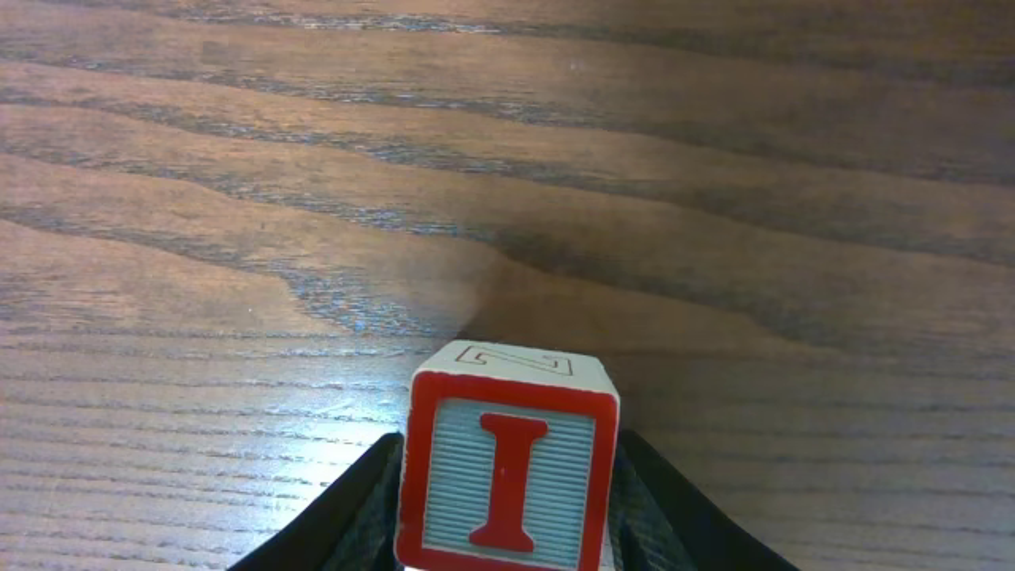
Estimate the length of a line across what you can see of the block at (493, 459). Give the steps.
Real span ≈ 2.9 cm
Opposite edges: (404, 450), (609, 472)
Span in the image = √((609 - 404)² + (472 - 450)²) = 206 px
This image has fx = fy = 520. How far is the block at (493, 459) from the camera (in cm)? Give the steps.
Distance = focal length · real span / span in the image = 520 · 2.9 / 206 = 7.3 cm
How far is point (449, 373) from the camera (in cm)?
7.4
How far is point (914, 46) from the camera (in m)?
0.096
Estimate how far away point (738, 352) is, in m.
0.100
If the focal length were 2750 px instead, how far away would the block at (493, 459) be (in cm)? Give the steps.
Distance = focal length · real span / span in the image = 2750 · 2.9 / 206 = 38.7 cm
